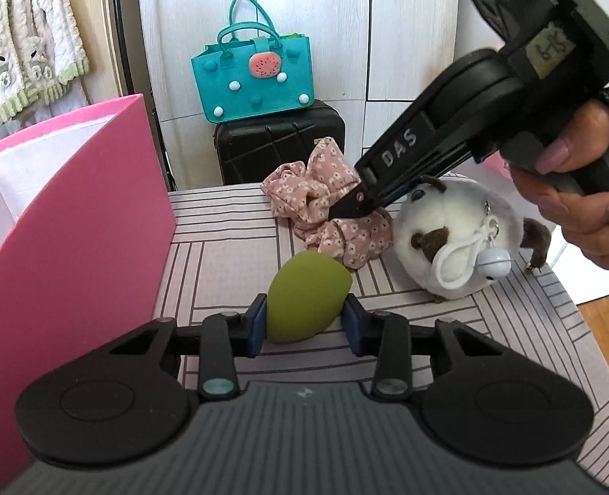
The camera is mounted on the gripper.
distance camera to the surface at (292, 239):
217 millimetres
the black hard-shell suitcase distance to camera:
744 millimetres
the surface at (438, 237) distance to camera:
139 millimetres
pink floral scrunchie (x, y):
(321, 201)
